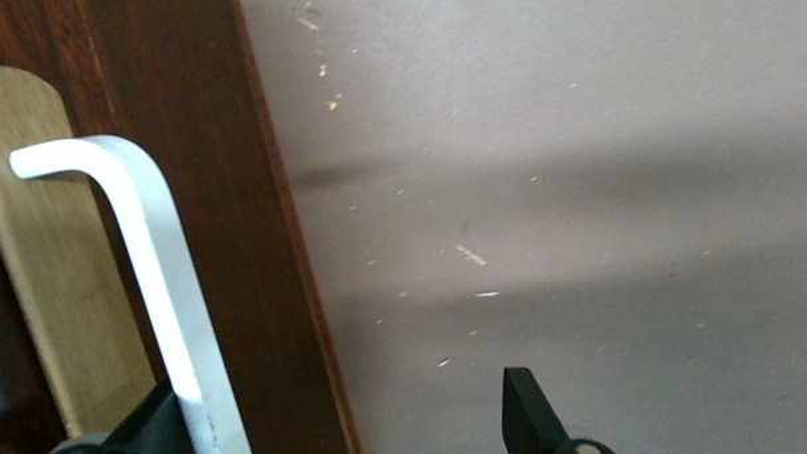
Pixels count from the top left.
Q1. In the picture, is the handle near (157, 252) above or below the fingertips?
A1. above

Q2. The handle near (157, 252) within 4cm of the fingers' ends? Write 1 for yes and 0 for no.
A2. 0

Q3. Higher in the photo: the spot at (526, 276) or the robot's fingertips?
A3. the spot at (526, 276)

